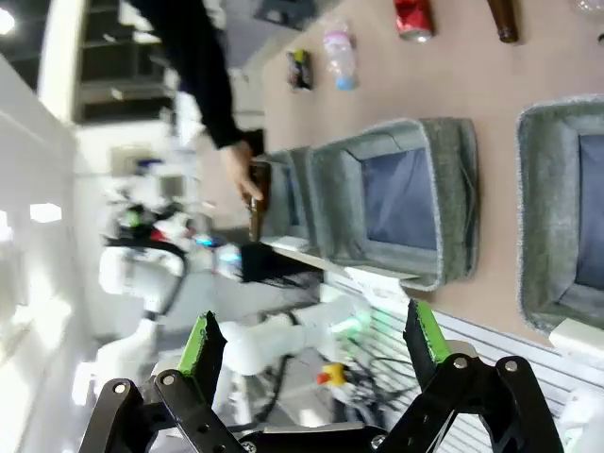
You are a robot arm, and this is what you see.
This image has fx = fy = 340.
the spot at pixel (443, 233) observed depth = 39 centimeters.
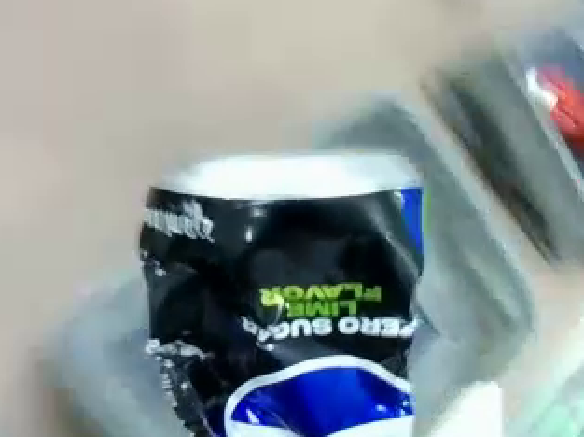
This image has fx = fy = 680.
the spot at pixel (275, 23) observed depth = 58 centimeters.
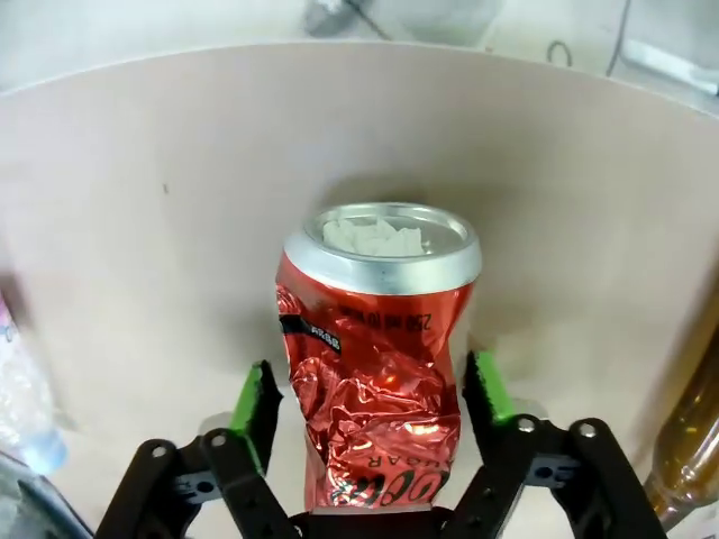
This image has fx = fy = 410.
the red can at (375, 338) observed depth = 10 centimeters.
